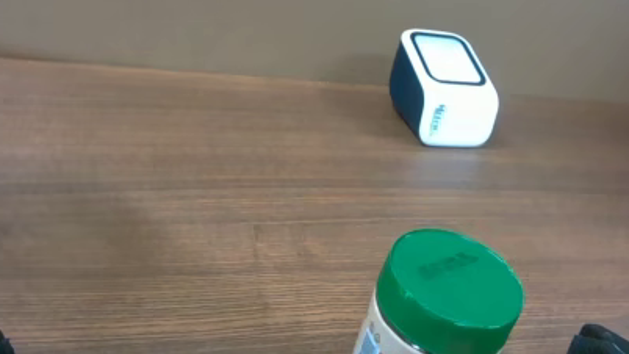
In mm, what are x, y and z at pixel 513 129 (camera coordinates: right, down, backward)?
(241, -58, -617)

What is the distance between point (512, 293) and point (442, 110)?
1.002 ft

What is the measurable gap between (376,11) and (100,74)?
32.3 centimetres

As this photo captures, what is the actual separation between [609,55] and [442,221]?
467 millimetres

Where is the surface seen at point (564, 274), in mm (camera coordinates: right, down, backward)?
(194, 76, -396)

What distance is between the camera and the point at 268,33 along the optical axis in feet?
1.945

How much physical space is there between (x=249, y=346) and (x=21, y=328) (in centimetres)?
12.5

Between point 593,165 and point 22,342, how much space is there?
22.42 inches

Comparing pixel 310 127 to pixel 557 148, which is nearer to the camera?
pixel 310 127

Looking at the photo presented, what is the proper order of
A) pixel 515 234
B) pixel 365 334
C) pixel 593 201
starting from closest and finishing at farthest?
pixel 365 334 → pixel 515 234 → pixel 593 201

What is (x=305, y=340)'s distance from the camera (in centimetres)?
30.0

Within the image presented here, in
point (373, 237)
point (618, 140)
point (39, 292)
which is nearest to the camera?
point (39, 292)

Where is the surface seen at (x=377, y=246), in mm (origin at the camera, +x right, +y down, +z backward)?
(48, 53, -385)

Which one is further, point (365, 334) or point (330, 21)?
point (330, 21)

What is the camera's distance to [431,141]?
535 millimetres

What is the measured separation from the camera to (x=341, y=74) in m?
0.642

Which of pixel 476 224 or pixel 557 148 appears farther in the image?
pixel 557 148

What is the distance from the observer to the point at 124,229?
351mm

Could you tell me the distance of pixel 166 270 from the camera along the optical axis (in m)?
0.326

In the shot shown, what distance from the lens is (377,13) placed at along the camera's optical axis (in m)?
0.608

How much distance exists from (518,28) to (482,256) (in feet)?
1.625

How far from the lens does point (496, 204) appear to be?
0.466 metres

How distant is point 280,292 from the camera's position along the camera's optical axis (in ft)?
1.077
